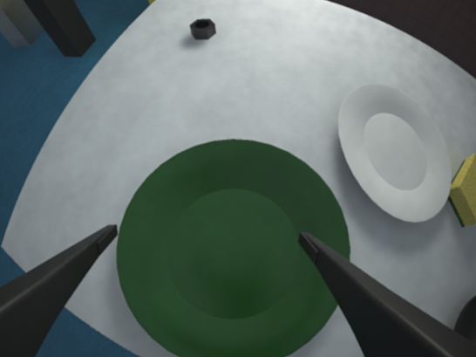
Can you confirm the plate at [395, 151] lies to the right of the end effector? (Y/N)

Y

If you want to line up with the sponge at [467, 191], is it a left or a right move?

right

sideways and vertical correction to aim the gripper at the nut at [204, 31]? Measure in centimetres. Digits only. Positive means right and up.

[-1.1, 22.0]

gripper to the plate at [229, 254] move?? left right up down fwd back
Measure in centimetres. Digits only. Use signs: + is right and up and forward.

[2.0, -7.3, 10.8]

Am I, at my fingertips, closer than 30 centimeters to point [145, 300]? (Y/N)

Y

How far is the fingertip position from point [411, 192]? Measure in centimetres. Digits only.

28.7

